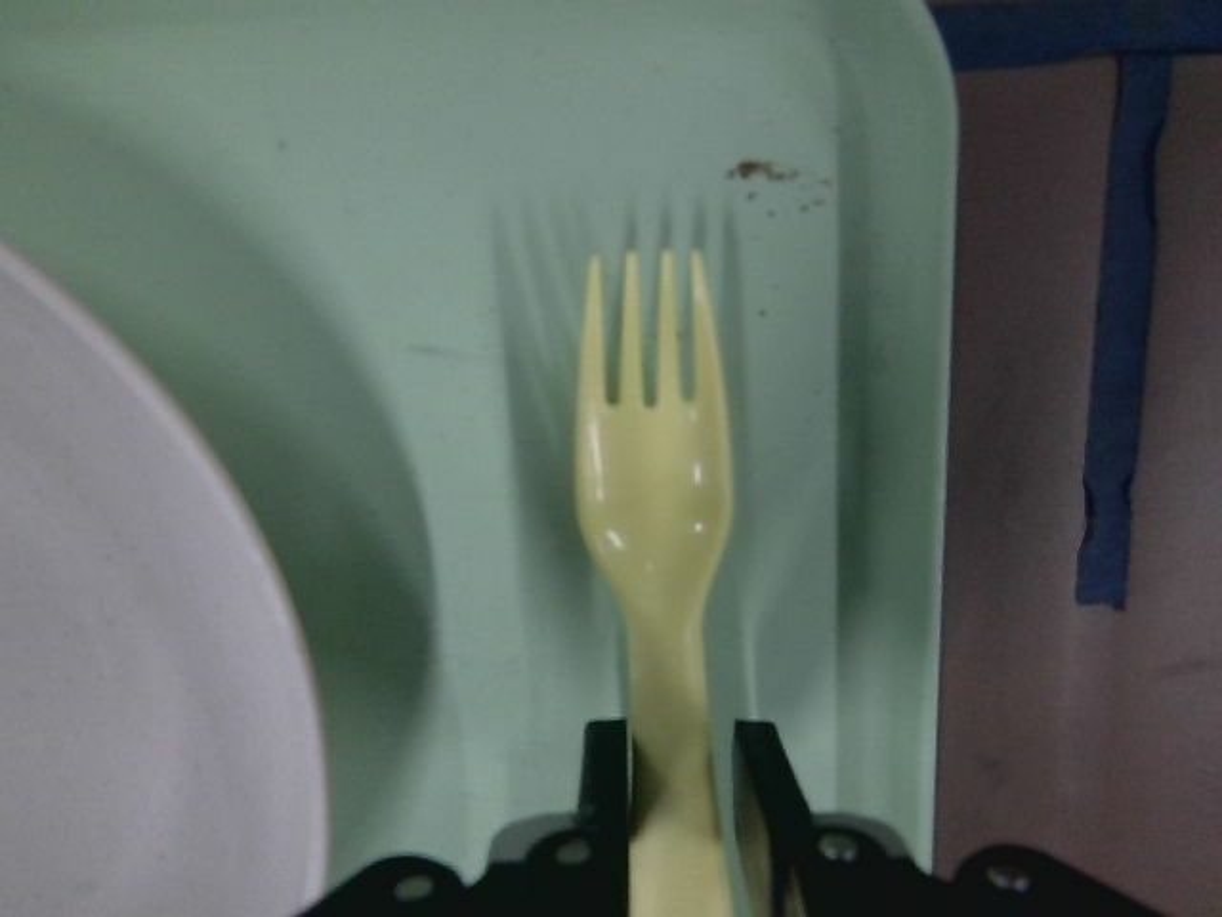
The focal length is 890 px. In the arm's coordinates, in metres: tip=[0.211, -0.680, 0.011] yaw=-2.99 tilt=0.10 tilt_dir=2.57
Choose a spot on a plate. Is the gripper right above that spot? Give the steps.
Plate: pixel (163, 791)
Going straight down, the gripper lands at: (680, 780)
Error right in the image ≈ -0.094 m
Error up in the image ≈ 0.000 m
Image right, in the arm's axes = (cos(yaw), sin(yaw)) = (cos(-2.99), sin(-2.99)) = (-0.989, -0.151)
Image up, in the arm's axes = (-sin(yaw), cos(yaw)) = (0.151, -0.989)
Move = error right · image right + error up · image up = -0.094 · (-0.989, -0.151) + 0.000 · (0.151, -0.989) = (0.093, 0.014) m
New position = tip + move = (0.211, -0.680) + (0.093, 0.014) = (0.304, -0.666) m
Distance to move = √(0.093² + 0.014²) = 0.094 m
Lined up (within 0.02 m)? 0.094 ≥ 0.02, so no
